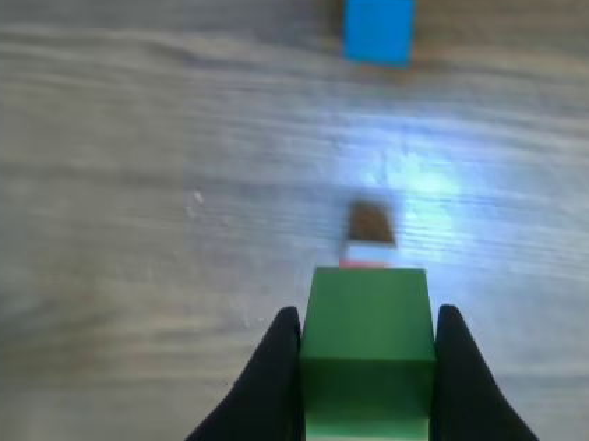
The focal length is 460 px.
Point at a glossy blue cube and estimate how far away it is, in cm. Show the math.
Pixel: (378, 9)
Opposite edges: (345, 26), (412, 29)
Size in the image = √((412 - 345)² + (29 - 26)²) = 67 px
Physical size ≈ 2.8 cm
Distance from the camera = focal length × physical size / size in the image = 460 × 2.8 / 67 = 19.2 cm
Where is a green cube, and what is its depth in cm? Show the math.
Pixel: (366, 350)
Opposite edges: (300, 352), (434, 354)
Size in the image = √((434 - 300)² + (354 - 352)²) = 134 px
Physical size ≈ 2.4 cm
Distance from the camera = focal length × physical size / size in the image = 460 × 2.4 / 134 = 8.2 cm
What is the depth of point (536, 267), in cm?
23.7
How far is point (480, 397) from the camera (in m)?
0.07
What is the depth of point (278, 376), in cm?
7.3
